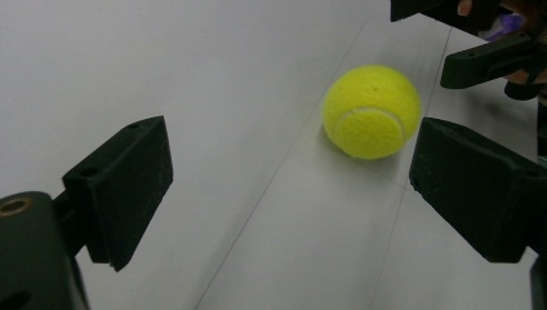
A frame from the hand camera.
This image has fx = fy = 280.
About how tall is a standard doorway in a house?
A standard doorway in a house is about two metres tall.

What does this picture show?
A bright yellow-green tennis ball sits on a pale surface, with dark gripper jaws in view on either side.

How wide does the hand have to open to take the ball at (372,111)?
0.064 meters.

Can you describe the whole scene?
A fuzzy yellow-green ball rests on a light grey surface marked with thin lines. Black gripper jaws reach in from the left and right edges. More dark parts can be seen in the top right corner, along with a bit of purple.

